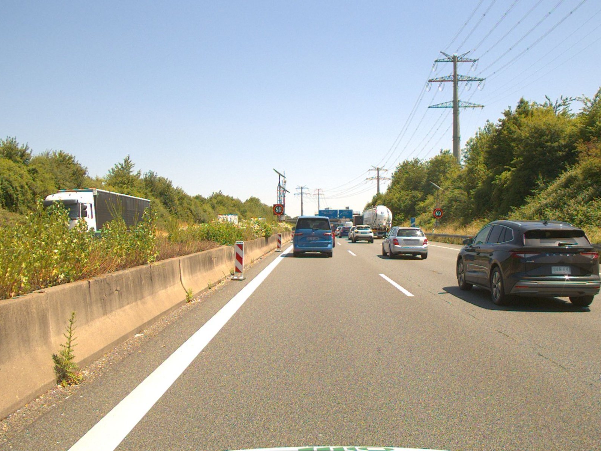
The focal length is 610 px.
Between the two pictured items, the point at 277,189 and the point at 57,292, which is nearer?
the point at 57,292

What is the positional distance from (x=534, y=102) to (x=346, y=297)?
6460 cm

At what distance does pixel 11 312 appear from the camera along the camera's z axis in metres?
5.19

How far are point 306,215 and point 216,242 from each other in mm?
10889

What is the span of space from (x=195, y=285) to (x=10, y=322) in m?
7.72

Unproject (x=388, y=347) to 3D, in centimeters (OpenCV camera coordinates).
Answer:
(111, 146, 762)

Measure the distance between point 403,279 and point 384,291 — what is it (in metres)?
3.10

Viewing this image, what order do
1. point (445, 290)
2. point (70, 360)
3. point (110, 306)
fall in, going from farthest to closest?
point (445, 290), point (110, 306), point (70, 360)

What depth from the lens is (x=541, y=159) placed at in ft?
176

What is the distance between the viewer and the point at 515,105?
213ft

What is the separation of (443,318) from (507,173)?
180 ft

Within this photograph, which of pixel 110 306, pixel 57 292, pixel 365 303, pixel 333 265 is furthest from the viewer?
pixel 333 265

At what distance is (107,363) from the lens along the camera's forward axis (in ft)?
21.6

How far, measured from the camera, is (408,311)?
1097 centimetres

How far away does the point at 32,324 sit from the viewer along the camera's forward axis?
18.0 feet

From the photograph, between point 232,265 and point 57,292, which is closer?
point 57,292

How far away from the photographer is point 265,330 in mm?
8742

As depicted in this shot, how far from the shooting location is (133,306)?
8650 mm

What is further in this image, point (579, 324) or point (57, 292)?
point (579, 324)

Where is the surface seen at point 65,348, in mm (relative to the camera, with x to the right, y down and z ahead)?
(-2366, 1184, 6169)

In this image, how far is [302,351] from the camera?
7440 millimetres

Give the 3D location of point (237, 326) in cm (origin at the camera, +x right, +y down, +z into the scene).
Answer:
(-94, 144, 913)

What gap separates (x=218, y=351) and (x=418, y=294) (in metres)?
7.08
